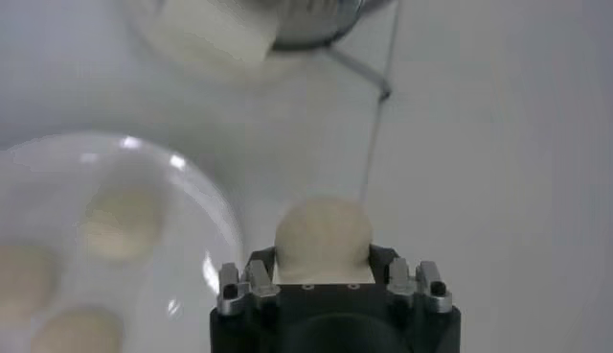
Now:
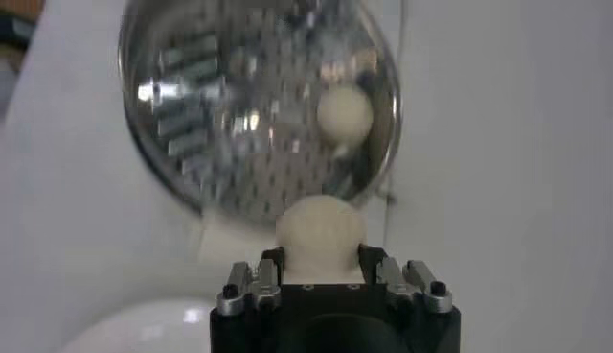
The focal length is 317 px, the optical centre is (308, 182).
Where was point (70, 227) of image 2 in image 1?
out of view
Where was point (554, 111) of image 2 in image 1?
out of view
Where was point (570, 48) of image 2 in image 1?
out of view
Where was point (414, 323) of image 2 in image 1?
on the gripper
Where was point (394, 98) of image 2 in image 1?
out of view
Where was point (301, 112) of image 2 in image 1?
out of view
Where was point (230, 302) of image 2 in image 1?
on the gripper
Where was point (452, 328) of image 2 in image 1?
on the gripper
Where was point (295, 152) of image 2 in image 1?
out of view
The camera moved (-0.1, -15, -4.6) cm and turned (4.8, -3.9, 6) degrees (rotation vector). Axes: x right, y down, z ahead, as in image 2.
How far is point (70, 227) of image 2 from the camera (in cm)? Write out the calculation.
Same point in image 1: out of view, so can't triangulate
Depth ≈ 39.8 cm
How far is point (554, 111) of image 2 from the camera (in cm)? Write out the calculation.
Same point in image 1: out of view, so can't triangulate
Depth ≈ 41.6 cm
